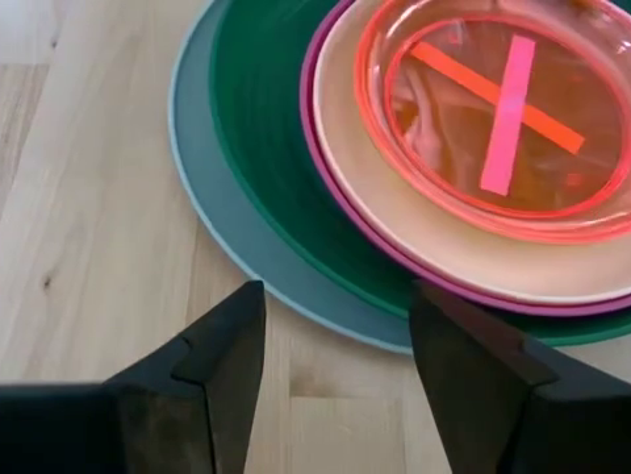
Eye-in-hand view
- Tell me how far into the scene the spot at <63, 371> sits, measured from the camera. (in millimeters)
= 173
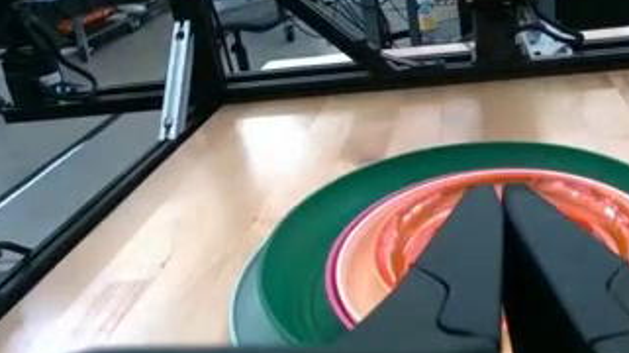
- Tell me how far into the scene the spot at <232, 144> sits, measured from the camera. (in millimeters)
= 684
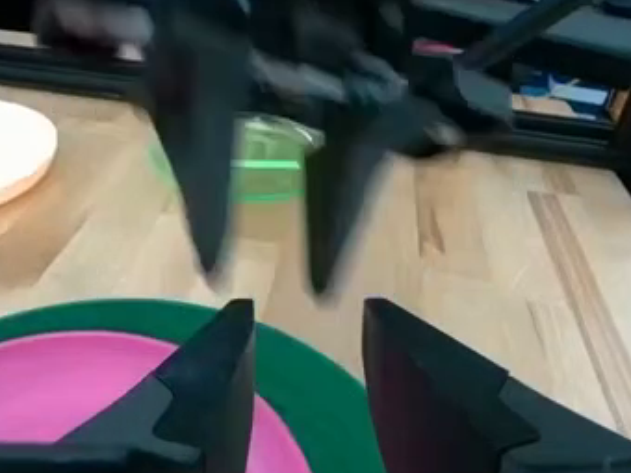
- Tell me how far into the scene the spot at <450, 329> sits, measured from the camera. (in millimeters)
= 373
